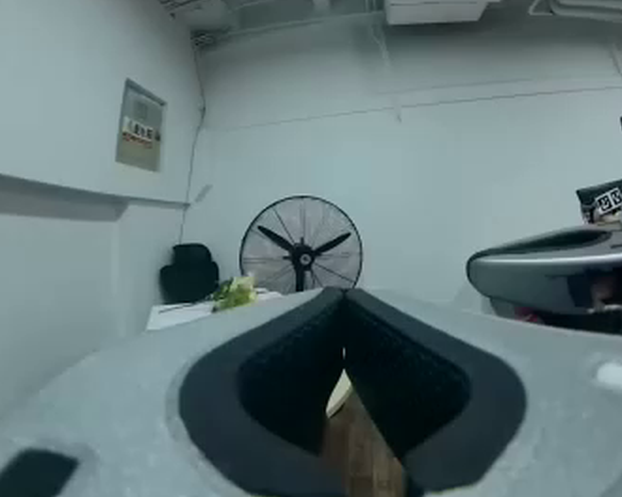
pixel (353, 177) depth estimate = 7.3 ft
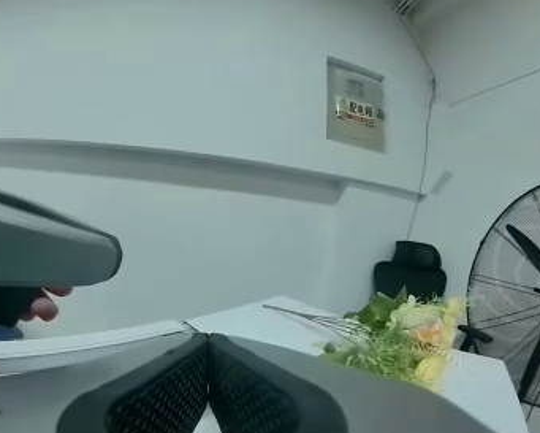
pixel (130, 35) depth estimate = 3.3 ft
